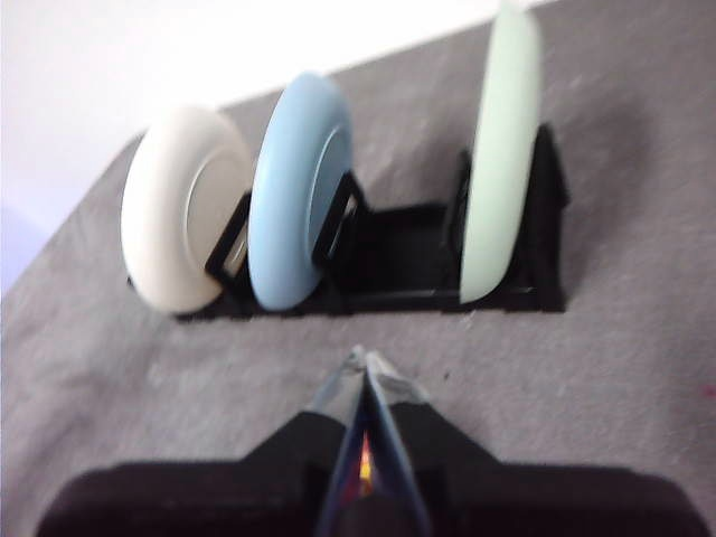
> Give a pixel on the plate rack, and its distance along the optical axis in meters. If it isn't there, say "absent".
(x=391, y=275), 0.455 m
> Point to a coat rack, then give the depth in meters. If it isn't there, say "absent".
absent
